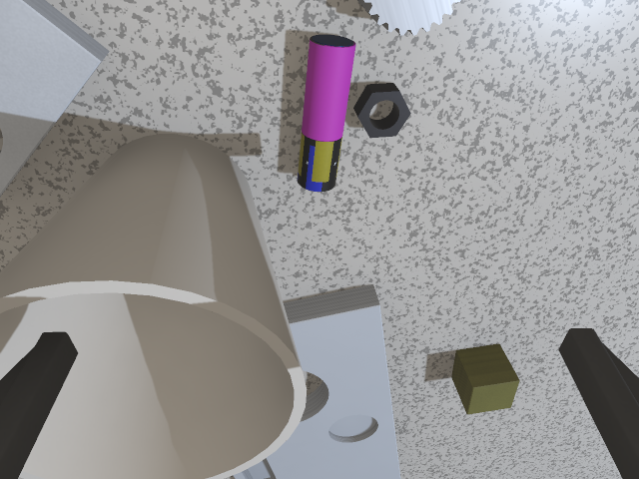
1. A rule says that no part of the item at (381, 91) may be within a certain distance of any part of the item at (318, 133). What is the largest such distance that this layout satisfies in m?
0.004
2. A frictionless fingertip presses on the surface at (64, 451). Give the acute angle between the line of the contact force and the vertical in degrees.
82
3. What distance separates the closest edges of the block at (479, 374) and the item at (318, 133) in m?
0.136
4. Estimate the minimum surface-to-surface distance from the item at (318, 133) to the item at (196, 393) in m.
0.017
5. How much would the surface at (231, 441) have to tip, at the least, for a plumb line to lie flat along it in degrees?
8
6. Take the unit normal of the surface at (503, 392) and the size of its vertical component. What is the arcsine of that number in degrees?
90
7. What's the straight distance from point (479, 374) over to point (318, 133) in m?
0.162
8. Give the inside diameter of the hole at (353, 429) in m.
0.029
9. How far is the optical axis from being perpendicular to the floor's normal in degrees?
52
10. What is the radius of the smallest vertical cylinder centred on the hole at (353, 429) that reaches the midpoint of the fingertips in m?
0.170
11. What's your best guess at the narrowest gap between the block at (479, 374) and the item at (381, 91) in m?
0.142
